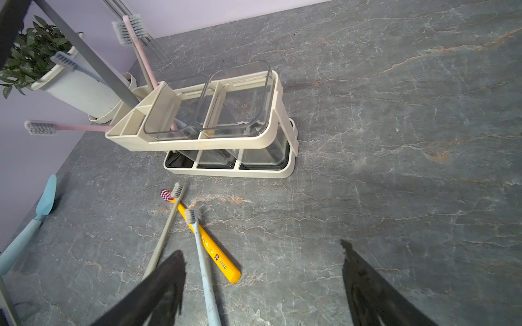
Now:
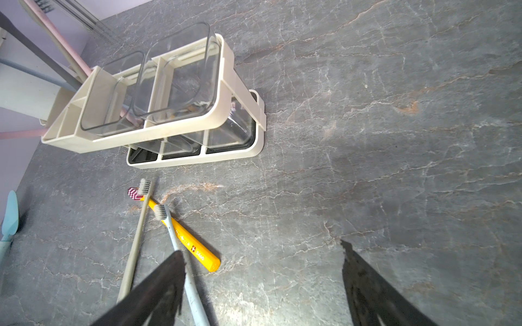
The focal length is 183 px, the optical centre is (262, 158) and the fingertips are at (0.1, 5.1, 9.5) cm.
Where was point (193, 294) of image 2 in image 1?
[211, 302]
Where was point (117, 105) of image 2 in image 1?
[171, 115]
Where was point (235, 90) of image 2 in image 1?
[281, 118]
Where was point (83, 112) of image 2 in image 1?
[147, 118]
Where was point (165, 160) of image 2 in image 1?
[200, 169]
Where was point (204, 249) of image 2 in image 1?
[227, 260]
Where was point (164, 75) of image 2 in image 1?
[219, 97]
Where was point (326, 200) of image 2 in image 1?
[352, 232]
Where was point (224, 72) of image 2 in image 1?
[276, 103]
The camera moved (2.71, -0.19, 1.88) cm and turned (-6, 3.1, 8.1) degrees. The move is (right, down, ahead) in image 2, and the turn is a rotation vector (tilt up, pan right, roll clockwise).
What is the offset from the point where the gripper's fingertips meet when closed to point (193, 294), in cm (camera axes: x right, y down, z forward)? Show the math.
In image 1: (211, 302)
Lens distortion: small
With the camera's turn undone = (211, 302) rotated by (6, -3.1, -8.1) degrees = (223, 281)
Disparity in x = 223 - 193 = 30 px
Pixels from centre = 223 - 262 = -39 px
Depth = (focal length × move right - pixels from centre × move ahead) / disparity = (183 × 2.71 - (-39) × 1.88) / 30 = (495.93 - (-73.32)) / 30 = 569.25 / 30 = 19.0 cm
Right of the camera ≈ -7.1 cm
Down from the camera ≈ 13.2 cm
From the fingertips = (right, down, depth) - fingertips = (-7.1, 13.2, 19.0) - (0.1, 5.1, 9.5) = (-7.2, 8.1, 9.5) cm
Would the fingertips close on that exact spot? no
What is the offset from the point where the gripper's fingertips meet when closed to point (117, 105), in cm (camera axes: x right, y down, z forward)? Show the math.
In image 1: (171, 115)
Lens distortion: small
With the camera's turn undone = (171, 115) rotated by (6, -3.1, -8.1) degrees = (149, 108)
Disparity in x = 149 - 117 = 32 px
Pixels from centre = 149 - 262 = -113 px
Depth = (focal length × move right - pixels from centre × move ahead) / disparity = (183 × 2.71 - (-113) × 1.88) / 32 = (495.93 - (-212.44)) / 32 = 708.37 / 32 = 22.1 cm
Right of the camera ≈ -17.5 cm
Down from the camera ≈ -6.0 cm
From the fingertips = (right, down, depth) - fingertips = (-17.5, -6.0, 22.1) - (0.1, 5.1, 9.5) = (-17.6, -11.1, 12.6) cm
Would the fingertips close on that exact spot? no
